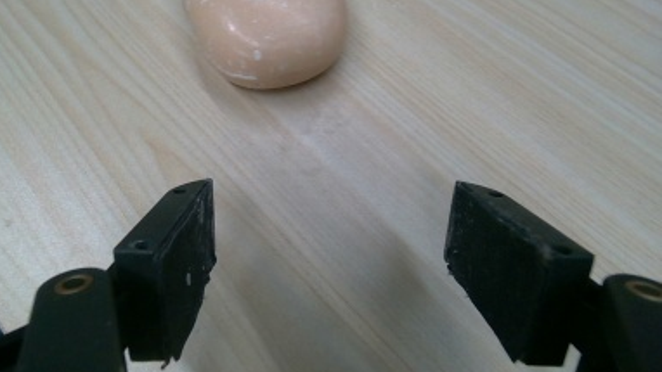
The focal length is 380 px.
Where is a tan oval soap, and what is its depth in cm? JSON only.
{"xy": [266, 12], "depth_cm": 12.4}
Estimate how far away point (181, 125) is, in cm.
13.8
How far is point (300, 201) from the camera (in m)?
0.129
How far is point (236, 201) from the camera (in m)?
0.128
